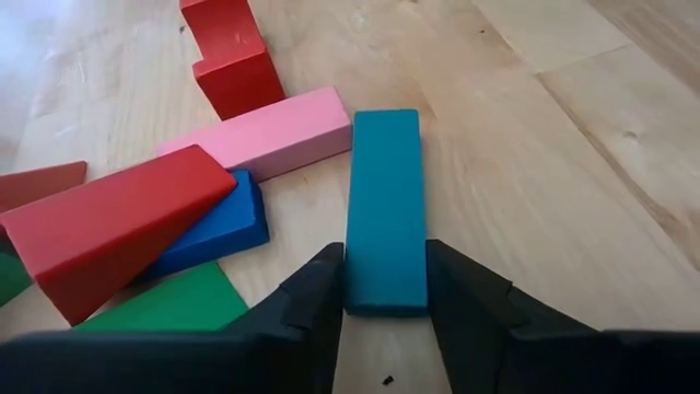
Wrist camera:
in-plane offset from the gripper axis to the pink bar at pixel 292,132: left: 1.3 inches; up: 1.3 inches
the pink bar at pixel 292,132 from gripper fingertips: 2.3 inches
